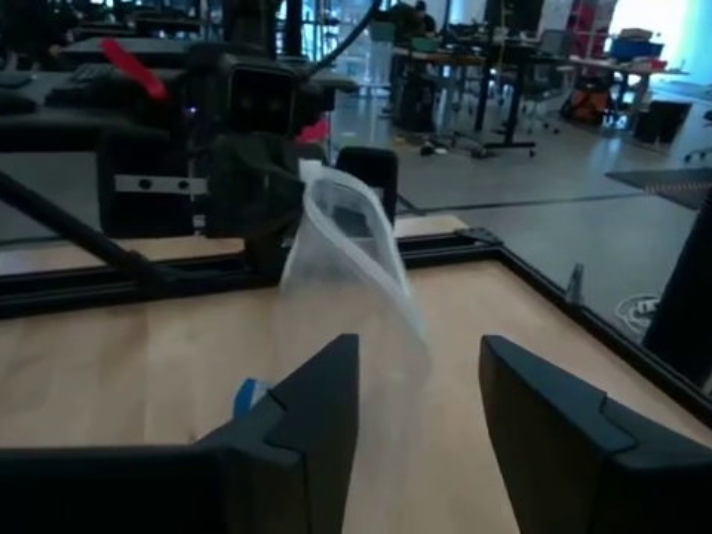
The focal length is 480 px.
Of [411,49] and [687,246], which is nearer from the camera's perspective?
[687,246]

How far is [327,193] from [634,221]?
3693mm

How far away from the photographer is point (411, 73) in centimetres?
486.1

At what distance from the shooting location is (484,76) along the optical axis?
14.498 ft

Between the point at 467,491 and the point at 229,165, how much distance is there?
0.312 meters

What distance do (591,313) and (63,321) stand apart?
648 millimetres

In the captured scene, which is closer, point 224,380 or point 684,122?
point 224,380

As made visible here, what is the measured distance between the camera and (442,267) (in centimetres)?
73.8

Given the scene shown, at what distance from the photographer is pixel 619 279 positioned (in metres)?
2.518

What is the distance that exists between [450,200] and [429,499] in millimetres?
3216

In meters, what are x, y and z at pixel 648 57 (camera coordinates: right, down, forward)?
(3.197, -2.293, 5.096)

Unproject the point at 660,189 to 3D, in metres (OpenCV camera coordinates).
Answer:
(2.625, -0.672, 4.023)

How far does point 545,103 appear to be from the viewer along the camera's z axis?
594.7 centimetres

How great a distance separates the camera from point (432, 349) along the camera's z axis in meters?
0.573

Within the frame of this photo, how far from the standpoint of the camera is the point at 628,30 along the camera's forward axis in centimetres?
505.5

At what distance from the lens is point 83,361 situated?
1.658ft

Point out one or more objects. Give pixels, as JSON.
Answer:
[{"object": "bag", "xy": [347, 245]}]

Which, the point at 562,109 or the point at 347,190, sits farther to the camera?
the point at 562,109
